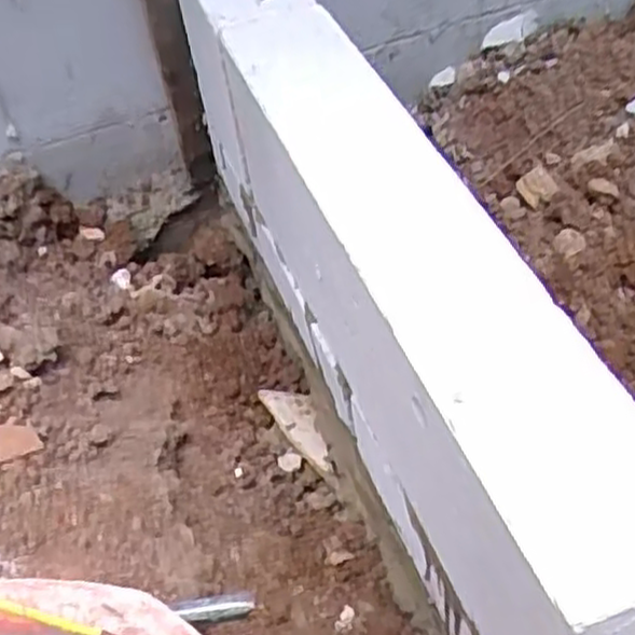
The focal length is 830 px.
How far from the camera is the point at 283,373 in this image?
0.98 metres

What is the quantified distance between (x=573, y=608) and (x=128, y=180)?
2.857 ft

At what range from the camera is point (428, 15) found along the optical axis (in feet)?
3.74

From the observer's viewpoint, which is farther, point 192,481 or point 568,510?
point 192,481

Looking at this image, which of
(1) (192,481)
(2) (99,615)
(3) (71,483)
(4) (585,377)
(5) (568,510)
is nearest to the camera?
(2) (99,615)

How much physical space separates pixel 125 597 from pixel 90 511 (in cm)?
31.2

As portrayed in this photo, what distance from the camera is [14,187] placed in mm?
1027

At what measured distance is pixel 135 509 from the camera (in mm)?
706

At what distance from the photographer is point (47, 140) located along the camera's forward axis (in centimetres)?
105.8

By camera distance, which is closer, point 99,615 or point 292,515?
point 99,615

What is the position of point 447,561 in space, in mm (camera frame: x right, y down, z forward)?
(97, 181, 600)

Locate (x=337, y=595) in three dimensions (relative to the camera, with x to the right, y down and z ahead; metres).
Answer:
(0.019, 0.259, 0.753)

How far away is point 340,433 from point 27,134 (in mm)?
537

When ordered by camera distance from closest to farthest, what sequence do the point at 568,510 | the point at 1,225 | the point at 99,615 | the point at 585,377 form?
the point at 99,615
the point at 568,510
the point at 585,377
the point at 1,225

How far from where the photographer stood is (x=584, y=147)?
3.491 feet

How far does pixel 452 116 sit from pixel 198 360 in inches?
20.06

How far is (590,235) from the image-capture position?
97.4cm

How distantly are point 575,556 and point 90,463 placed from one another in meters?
0.47

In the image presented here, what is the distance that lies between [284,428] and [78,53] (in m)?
0.49

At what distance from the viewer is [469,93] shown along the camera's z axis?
115.9 centimetres

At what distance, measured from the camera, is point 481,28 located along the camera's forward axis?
115.7 cm

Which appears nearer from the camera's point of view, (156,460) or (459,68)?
(156,460)

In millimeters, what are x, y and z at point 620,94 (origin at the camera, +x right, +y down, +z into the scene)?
(397, -291, 1096)
